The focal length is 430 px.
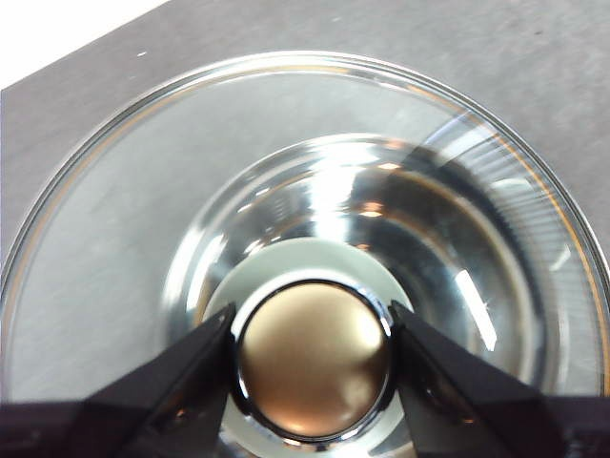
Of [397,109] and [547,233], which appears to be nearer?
[547,233]

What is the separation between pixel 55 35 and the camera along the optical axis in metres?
0.469

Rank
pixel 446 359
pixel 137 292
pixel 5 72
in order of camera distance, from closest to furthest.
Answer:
pixel 446 359
pixel 137 292
pixel 5 72

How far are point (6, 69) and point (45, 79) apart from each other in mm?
41

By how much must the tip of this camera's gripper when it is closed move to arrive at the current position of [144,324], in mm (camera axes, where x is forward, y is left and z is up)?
(275, 157, -62)

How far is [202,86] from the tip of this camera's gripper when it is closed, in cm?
10.2

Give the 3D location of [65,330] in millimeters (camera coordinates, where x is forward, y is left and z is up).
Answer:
(407, 231, -95)

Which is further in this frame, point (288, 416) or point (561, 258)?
point (561, 258)

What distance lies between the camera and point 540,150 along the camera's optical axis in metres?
0.455

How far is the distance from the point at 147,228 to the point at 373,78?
1.061 ft

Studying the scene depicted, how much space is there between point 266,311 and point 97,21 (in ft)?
1.672

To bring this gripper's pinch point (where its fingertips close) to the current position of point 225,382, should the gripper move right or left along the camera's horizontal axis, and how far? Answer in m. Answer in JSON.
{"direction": "left", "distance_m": 0.022}

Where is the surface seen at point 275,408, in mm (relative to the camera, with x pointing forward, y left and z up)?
(103, 9, -42)

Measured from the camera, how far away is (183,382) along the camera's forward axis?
0.085 metres

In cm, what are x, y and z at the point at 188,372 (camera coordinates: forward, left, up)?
(8.8, 2.5, -2.9)

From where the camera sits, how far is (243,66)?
6.78 inches

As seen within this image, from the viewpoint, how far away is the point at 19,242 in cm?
15.6

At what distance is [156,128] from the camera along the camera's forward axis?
0.457 meters

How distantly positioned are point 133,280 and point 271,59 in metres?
0.315

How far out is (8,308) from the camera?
156 mm

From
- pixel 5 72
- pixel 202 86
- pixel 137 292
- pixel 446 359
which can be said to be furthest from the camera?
pixel 5 72

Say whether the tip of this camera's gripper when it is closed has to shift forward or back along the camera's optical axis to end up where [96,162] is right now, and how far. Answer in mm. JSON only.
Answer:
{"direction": "forward", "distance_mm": 31}

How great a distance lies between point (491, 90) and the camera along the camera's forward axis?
0.479 meters

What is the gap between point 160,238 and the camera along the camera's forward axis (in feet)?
1.411

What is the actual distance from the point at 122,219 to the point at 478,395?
0.421 m

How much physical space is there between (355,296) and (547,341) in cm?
12.6

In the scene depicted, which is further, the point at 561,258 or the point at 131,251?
the point at 131,251
